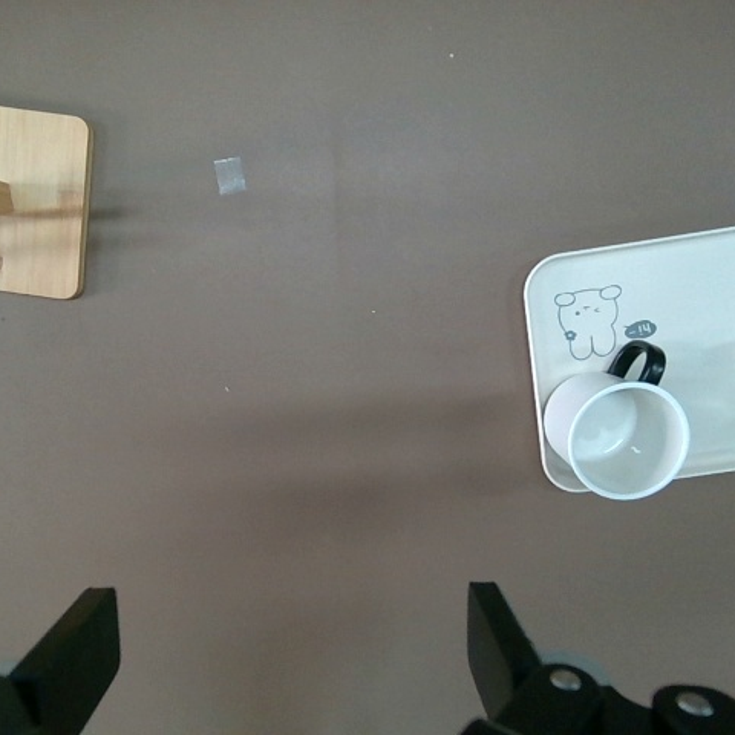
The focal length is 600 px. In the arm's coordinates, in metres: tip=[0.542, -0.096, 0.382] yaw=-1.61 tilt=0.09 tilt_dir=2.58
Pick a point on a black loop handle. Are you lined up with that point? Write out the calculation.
Black loop handle: pixel (654, 368)
Going straight down, the gripper lands at: (342, 371)
Gap right in the image ≈ 0.253 m
Gap up in the image ≈ 0.010 m
Image right, in the arm's axes = (cos(yaw), sin(yaw)) = (cos(-1.61), sin(-1.61)) = (-0.039, -0.999)
Image up, in the arm's axes = (-sin(yaw), cos(yaw)) = (0.999, -0.039)
Move = gap right × image right + gap up × image up = 0.253 × (-0.039, -0.999) + 0.010 × (0.999, -0.039) = (0.000, -0.253) m
Goal = tip + move = (0.542, -0.096) + (0.000, -0.253) = (0.542, -0.349) m
Distance to move = √(0.000² + (-0.253)²) = 0.253 m
Lined up (within 0.02 m)? 0.253 ≥ 0.02, so no
